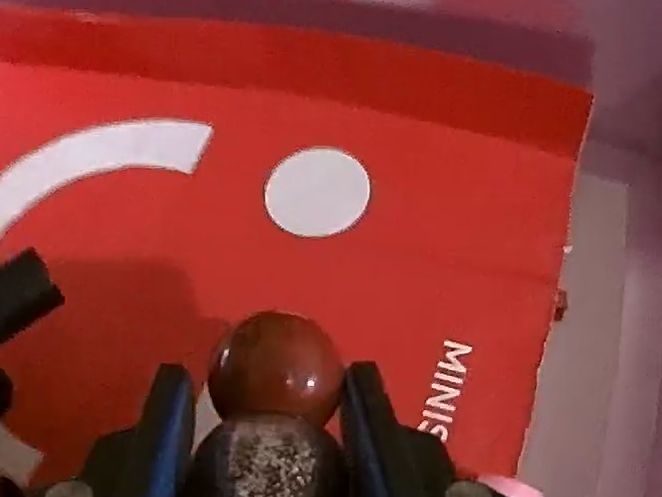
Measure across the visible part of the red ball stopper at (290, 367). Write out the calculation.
Actual size: about 2.5 cm
Endpoints: (213, 362), (343, 371)
Size in the image = sqrt((343 - 213)^2 + (371 - 362)^2) = 130 px
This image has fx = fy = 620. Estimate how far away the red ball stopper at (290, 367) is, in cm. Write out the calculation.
Depth = focal length * actual size / size in the image = 620 * 2.5 / 130 = 11.9 cm
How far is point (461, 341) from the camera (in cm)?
15.4
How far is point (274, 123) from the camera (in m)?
0.203
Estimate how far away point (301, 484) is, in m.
0.095
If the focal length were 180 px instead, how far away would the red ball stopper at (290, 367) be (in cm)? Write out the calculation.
Depth = focal length * actual size / size in the image = 180 * 2.5 / 130 = 3.5 cm
